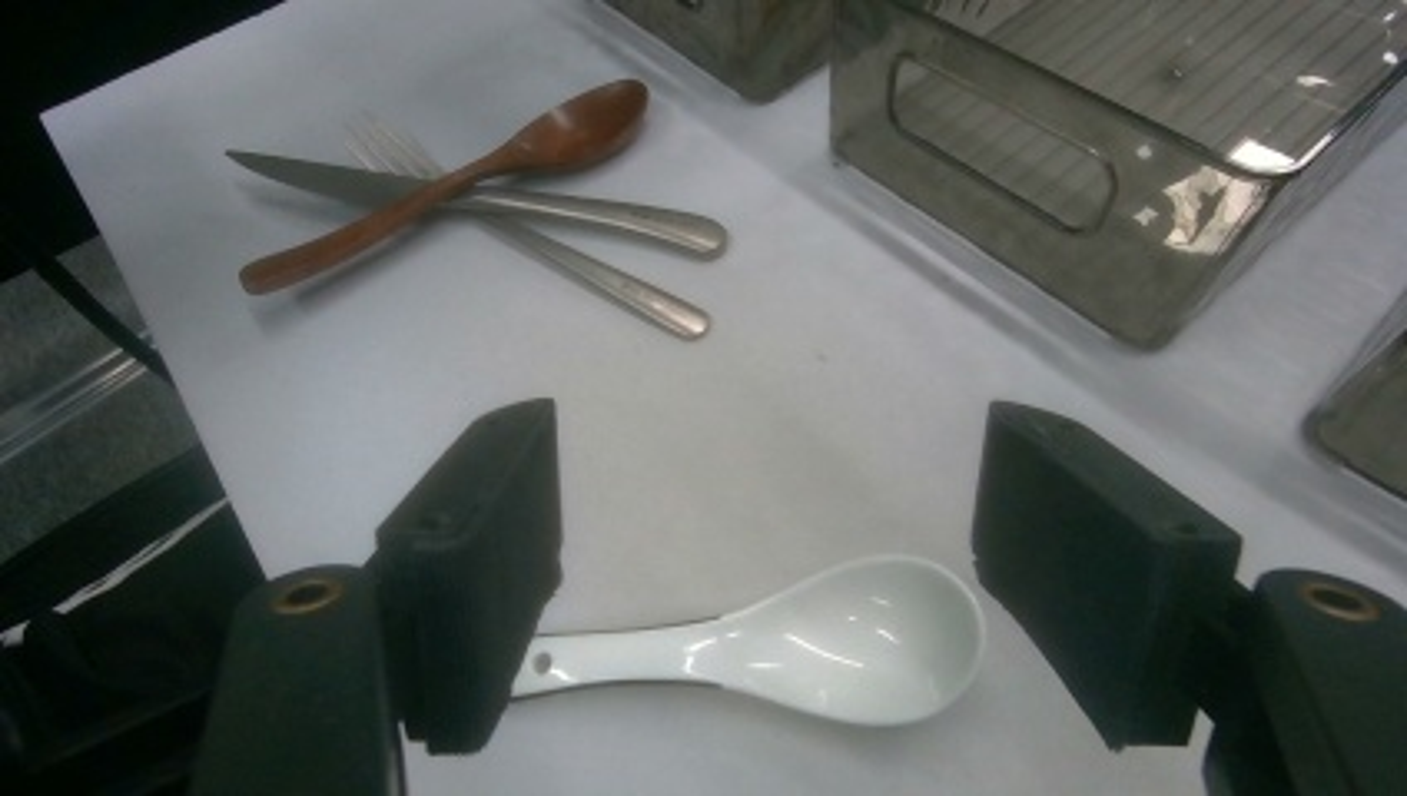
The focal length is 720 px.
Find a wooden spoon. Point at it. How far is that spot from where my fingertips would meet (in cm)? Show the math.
Where the fingertips would meet: at (760, 441), depth ≈ 11.2 cm
Wooden spoon: at (582, 131), depth ≈ 30.6 cm
Forward = object depth - fingertip depth = 30.6 - 11.2 = 19.4 cm
Right of the fingertips ≈ -6.0 cm
Down from the fingertips ≈ -12.1 cm
Total distance = √(forward² + right² + down²) = √(19.4² + (-6.0)² + (-12.1)²) = 23.6 cm
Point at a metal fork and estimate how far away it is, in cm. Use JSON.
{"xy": [383, 147], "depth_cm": 33.5}
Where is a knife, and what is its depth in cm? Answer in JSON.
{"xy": [675, 227], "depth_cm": 28.4}
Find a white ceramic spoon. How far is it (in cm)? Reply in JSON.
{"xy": [857, 648], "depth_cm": 19.1}
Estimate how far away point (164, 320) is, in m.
0.298
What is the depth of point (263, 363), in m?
0.280
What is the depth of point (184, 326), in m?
0.295
